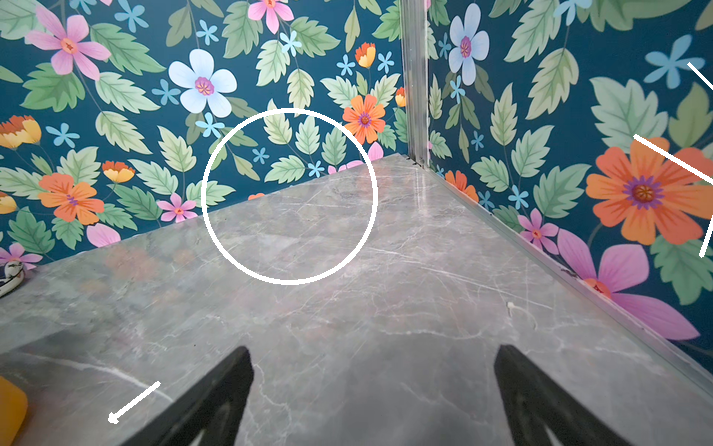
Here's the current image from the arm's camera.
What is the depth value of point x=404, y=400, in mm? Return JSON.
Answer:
{"result_mm": 180}
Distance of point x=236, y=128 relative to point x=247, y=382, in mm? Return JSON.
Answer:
{"result_mm": 412}
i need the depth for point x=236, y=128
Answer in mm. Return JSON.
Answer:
{"result_mm": 417}
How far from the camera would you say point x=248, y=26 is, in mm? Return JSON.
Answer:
{"result_mm": 366}
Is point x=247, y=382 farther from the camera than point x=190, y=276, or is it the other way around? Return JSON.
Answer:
{"result": "point x=190, y=276"}
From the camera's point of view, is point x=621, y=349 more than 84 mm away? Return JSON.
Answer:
{"result": true}
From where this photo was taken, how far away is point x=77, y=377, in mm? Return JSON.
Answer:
{"result_mm": 230}
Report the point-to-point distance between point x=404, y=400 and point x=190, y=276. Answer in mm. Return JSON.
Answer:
{"result_mm": 291}
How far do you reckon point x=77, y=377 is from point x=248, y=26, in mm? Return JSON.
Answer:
{"result_mm": 432}
